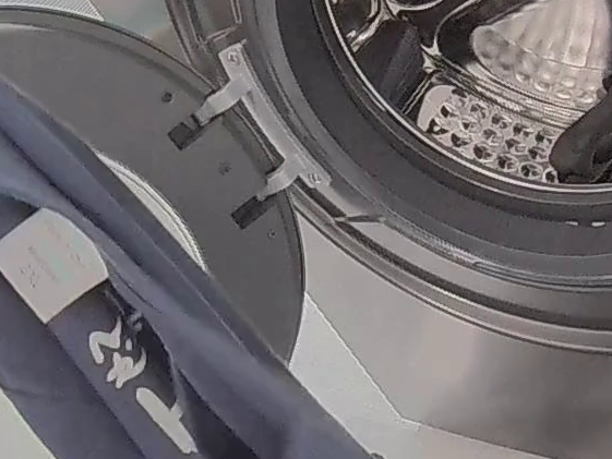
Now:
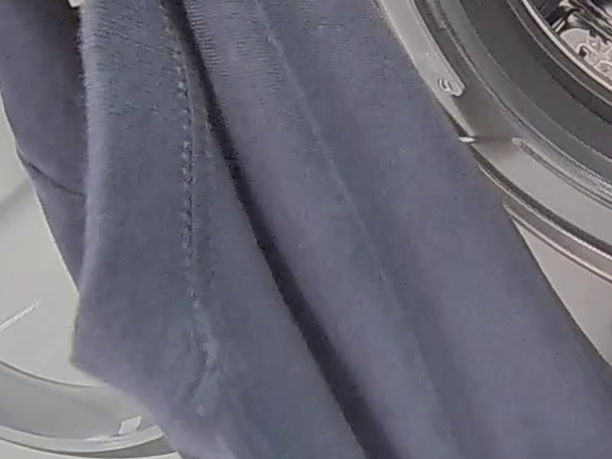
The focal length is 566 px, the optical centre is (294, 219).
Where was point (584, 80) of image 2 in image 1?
[435, 158]
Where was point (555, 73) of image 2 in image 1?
[409, 156]
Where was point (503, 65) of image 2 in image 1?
[359, 162]
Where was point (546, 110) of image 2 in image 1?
[400, 195]
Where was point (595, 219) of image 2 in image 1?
[455, 273]
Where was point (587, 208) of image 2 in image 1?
[449, 267]
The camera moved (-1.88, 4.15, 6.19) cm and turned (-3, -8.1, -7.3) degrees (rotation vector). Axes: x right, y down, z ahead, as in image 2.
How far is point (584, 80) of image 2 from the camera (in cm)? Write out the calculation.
Same point in image 1: (435, 158)
Lens distortion: too large to triangulate
Depth ≈ 35.8 cm
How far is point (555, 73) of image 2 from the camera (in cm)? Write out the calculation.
Same point in image 1: (409, 156)
Lens distortion: too large to triangulate
Depth ≈ 35.7 cm
